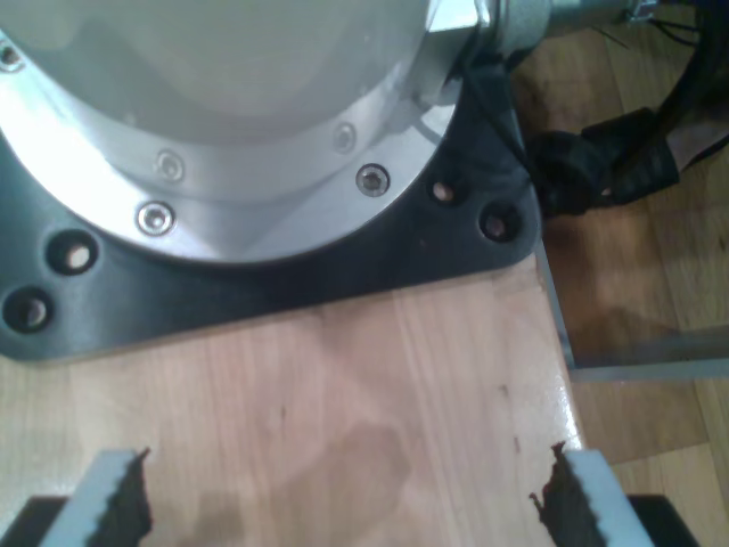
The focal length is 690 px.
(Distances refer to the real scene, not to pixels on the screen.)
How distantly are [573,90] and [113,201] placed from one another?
1.002 metres

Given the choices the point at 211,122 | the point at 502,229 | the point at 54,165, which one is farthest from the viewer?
the point at 502,229

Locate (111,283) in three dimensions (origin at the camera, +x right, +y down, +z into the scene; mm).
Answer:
(-64, 1, 175)

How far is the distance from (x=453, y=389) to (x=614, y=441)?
813mm

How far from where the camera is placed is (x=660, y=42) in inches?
42.72

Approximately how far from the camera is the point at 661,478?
3.020 ft

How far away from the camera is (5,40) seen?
0.169m

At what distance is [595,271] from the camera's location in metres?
0.942

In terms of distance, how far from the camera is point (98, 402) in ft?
0.574

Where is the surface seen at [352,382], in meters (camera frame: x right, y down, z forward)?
(-0.004, 0.027, 0.184)

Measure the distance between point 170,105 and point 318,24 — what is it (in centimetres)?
3.1

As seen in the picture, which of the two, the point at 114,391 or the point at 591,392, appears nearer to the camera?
the point at 114,391

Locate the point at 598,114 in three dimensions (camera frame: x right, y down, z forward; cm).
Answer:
(35.1, -24.8, 105.7)

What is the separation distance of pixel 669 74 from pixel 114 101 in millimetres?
1119

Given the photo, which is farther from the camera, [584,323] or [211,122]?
[584,323]

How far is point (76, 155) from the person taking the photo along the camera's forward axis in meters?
0.167

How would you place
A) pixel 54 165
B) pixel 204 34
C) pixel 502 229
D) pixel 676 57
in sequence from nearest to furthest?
pixel 204 34
pixel 54 165
pixel 502 229
pixel 676 57

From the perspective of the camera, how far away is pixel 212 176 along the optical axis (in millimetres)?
159

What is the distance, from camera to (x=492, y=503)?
183mm

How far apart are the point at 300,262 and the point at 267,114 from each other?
6.0cm

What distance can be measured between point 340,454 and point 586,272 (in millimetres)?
820

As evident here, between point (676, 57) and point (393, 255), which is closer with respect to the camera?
point (393, 255)

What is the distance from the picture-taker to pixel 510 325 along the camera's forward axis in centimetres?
19.1
